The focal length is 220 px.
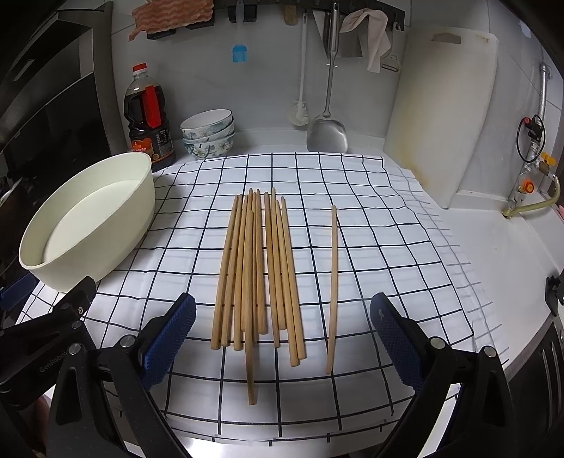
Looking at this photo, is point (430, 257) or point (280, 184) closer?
point (430, 257)

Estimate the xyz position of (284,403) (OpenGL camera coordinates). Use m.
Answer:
(0.001, -0.132, -0.140)

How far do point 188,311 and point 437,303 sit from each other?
0.853 ft

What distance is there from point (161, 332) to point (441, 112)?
51.1cm

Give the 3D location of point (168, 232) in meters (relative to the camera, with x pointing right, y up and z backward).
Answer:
(-0.162, 0.011, -0.277)

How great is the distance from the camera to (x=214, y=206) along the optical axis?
32.0 cm

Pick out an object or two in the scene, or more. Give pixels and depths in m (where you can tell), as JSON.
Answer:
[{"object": "soy sauce bottle", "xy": [150, 116], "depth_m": 0.332}, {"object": "brush", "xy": [300, 113], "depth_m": 0.447}, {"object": "checked cloth", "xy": [370, 247], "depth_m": 0.271}, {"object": "single chopstick", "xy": [332, 289], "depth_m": 0.224}, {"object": "cream round basin", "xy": [88, 218]}, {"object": "white cutting board", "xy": [444, 113], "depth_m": 0.278}]

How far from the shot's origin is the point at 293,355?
17.1cm

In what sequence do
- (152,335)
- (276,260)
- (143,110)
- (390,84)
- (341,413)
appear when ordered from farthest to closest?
1. (390,84)
2. (143,110)
3. (276,260)
4. (341,413)
5. (152,335)

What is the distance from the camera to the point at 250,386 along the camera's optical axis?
150 millimetres

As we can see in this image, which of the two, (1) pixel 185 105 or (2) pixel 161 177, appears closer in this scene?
(2) pixel 161 177

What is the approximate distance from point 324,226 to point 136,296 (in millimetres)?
257

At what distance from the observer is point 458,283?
0.735 feet

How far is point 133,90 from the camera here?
0.28 metres

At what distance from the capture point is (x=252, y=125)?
1.568 feet

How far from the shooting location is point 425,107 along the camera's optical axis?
1.065ft

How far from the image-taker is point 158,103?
12.92 inches

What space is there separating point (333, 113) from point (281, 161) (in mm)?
222
